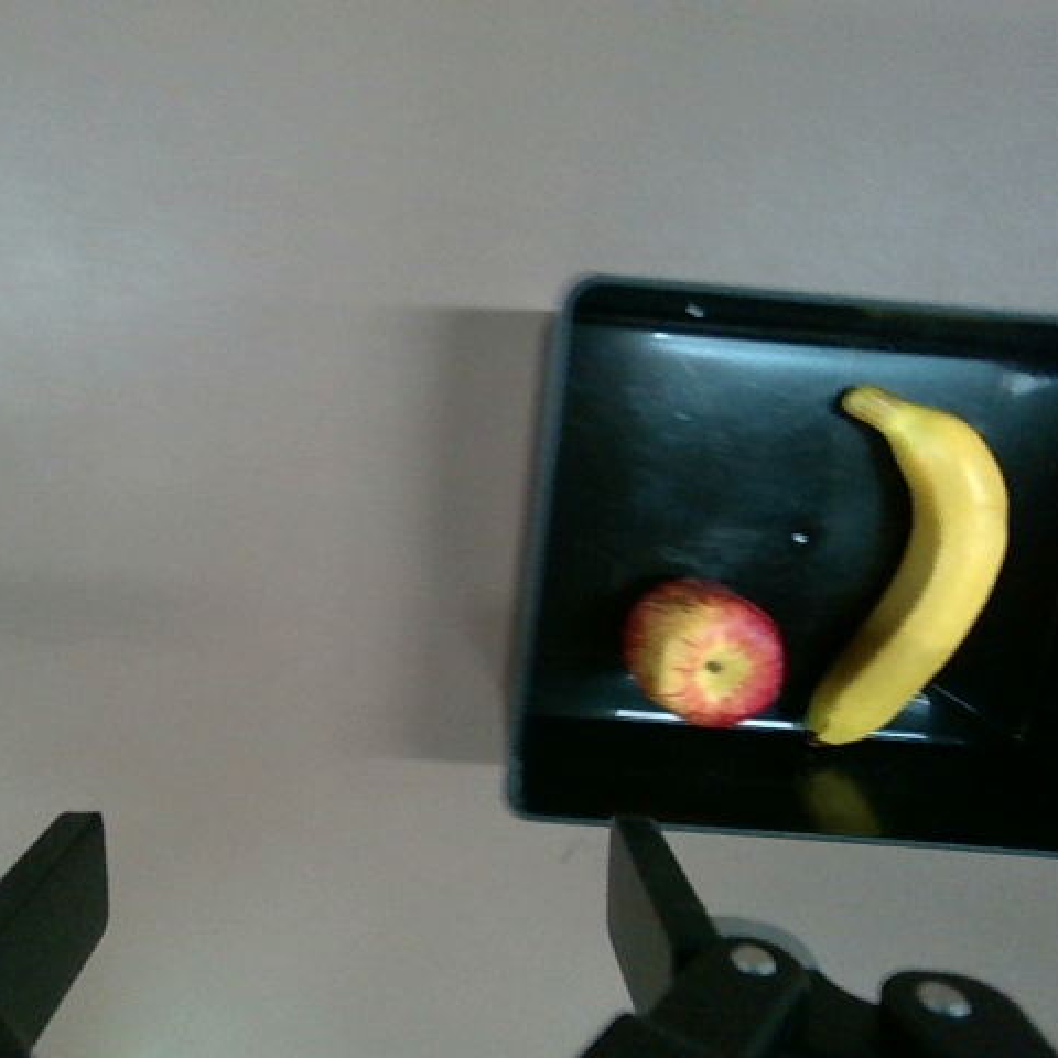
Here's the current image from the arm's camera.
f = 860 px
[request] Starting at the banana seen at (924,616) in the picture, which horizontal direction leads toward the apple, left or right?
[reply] left
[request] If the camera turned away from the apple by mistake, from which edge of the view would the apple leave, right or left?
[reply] right
